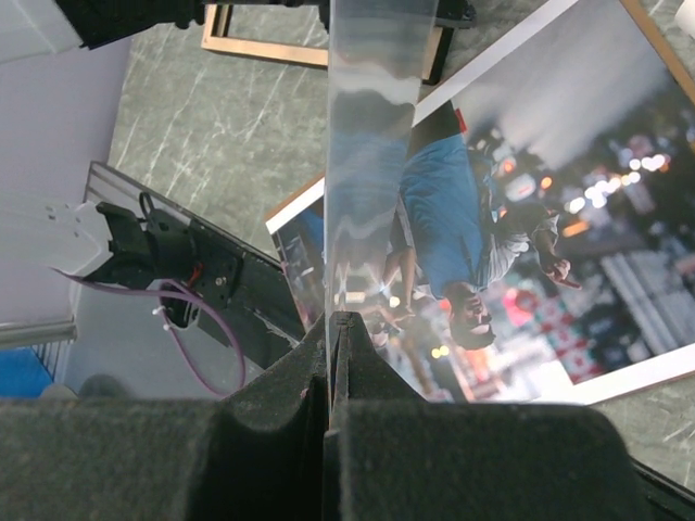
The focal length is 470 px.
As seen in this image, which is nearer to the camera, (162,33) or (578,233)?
(578,233)

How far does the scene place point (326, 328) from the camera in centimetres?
12.0

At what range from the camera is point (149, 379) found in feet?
2.315

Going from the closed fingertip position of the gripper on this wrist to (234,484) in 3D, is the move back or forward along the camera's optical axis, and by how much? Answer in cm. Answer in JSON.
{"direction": "back", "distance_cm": 10.9}

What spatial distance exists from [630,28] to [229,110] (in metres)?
0.444

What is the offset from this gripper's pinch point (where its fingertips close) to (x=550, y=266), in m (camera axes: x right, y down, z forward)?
(0.166, -0.013, 0.227)

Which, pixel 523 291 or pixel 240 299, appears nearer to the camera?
pixel 523 291

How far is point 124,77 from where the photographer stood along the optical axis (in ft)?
2.532

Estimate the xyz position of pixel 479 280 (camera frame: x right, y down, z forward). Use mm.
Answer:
(116, 18, 410)

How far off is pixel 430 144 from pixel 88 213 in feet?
1.174

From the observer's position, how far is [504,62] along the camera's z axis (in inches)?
15.55

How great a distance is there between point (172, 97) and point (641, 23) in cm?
57.5

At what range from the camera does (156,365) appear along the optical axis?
695 mm

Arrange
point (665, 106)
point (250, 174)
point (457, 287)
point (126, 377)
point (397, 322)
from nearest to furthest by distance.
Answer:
point (665, 106) < point (457, 287) < point (397, 322) < point (250, 174) < point (126, 377)

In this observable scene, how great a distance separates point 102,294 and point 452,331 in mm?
611

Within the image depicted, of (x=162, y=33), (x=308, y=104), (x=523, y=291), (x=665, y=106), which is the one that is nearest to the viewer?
(x=665, y=106)

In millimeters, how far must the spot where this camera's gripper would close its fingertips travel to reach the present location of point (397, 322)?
316

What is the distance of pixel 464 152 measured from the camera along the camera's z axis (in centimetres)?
41.6

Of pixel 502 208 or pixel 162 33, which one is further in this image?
pixel 162 33

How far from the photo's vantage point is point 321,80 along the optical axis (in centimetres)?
51.4

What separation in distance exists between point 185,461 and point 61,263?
0.527 meters

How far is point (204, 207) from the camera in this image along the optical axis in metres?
0.631

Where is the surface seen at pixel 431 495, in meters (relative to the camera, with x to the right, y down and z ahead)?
(0.005, 0.015, 0.029)

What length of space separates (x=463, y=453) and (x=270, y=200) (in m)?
0.547

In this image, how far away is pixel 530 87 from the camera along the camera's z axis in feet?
1.257

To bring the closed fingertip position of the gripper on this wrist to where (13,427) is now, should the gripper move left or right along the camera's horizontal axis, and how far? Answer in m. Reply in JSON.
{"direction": "left", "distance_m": 0.021}

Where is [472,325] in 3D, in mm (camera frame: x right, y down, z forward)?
(111, 57, 414)
